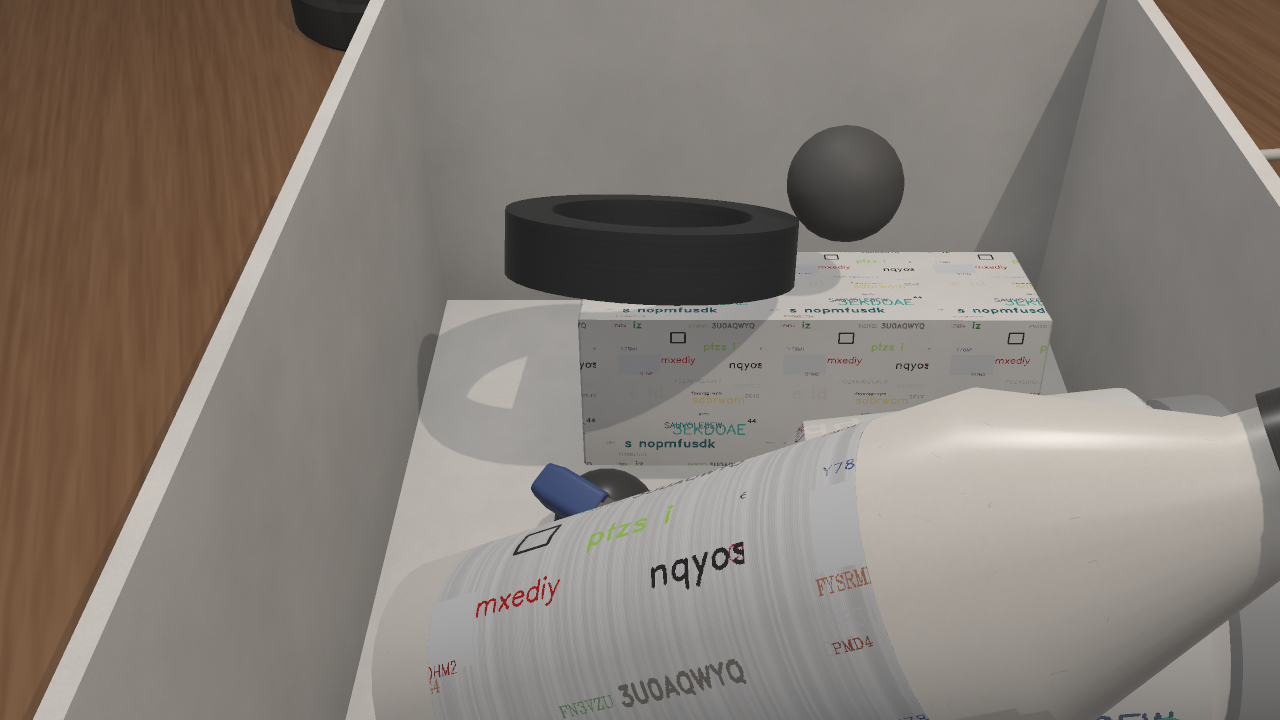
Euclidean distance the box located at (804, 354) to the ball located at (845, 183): 7.2 cm
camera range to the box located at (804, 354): 46.1 cm
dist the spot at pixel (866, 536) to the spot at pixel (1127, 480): 3.9 cm
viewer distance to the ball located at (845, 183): 42.2 cm
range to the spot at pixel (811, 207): 43.1 cm
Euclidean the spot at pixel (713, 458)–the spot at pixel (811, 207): 11.4 cm
